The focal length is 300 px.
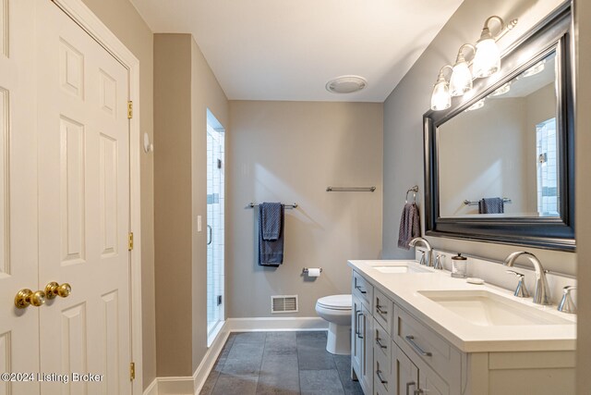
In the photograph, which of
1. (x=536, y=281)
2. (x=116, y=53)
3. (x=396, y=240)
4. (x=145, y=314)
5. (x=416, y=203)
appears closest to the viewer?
(x=536, y=281)

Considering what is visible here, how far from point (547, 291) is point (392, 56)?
185 centimetres

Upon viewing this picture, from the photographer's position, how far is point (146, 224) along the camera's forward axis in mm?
1882

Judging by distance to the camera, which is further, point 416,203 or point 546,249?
point 416,203

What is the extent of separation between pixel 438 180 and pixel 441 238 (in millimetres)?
372

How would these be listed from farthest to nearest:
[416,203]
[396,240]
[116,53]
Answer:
[396,240] > [416,203] > [116,53]

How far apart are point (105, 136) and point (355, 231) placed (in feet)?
7.90

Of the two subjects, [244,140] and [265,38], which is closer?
[265,38]

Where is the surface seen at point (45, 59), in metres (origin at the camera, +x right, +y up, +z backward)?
(-0.92, 0.51, -1.12)

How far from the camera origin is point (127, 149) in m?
1.68

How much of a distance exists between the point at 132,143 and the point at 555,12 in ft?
6.53

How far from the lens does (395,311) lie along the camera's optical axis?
133 centimetres

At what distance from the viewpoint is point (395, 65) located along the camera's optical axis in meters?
2.42

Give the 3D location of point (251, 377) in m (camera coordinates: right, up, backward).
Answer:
(-0.32, -1.32, -2.23)

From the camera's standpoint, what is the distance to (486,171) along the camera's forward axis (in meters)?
1.51

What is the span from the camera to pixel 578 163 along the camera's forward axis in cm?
43

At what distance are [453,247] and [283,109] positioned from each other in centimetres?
213

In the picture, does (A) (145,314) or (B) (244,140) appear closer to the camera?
(A) (145,314)

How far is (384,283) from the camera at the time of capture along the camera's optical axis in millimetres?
1462

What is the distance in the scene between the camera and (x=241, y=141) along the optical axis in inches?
125

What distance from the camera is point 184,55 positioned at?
79.0 inches

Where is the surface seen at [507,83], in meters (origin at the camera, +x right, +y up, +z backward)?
(0.96, 0.51, -1.38)

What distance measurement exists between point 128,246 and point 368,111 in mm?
2580
